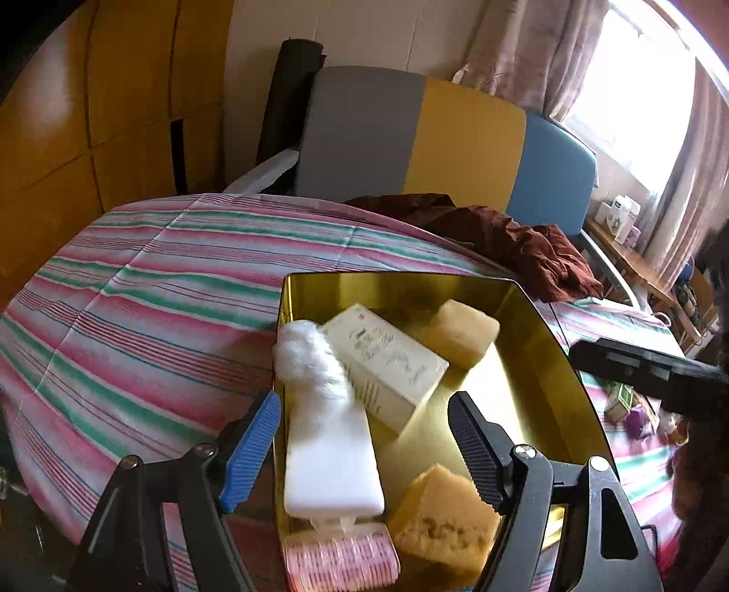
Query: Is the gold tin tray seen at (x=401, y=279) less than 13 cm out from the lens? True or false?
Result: false
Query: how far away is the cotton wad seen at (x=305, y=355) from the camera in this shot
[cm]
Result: 19.3 cm.
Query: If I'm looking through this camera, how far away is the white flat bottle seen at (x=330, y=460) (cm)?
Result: 16.0 cm from the camera.
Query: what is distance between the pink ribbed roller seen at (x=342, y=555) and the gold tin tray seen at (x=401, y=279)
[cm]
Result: They're about 25.6 cm apart.
